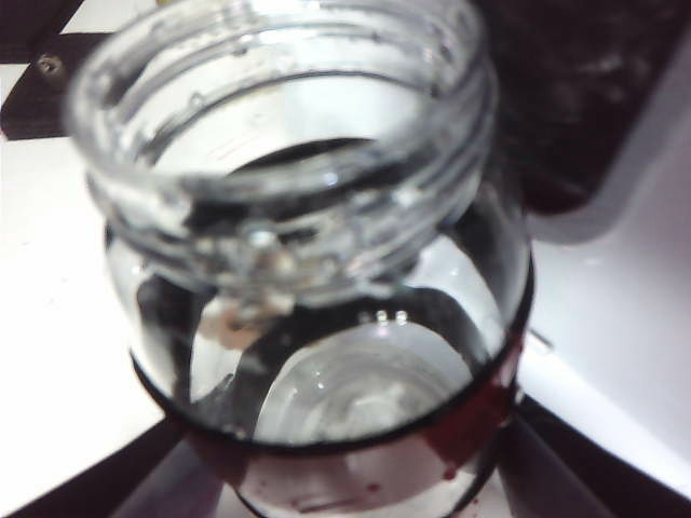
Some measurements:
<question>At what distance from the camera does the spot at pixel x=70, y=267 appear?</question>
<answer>27 centimetres.</answer>
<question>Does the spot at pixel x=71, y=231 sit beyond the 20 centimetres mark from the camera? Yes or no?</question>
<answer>Yes.</answer>
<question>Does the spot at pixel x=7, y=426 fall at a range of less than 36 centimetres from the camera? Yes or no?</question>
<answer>Yes.</answer>
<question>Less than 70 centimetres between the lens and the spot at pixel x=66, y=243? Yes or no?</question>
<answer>Yes.</answer>
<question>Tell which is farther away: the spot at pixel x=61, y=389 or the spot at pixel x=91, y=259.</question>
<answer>The spot at pixel x=91, y=259.</answer>
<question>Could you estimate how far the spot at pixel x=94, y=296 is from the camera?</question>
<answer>26 centimetres.</answer>
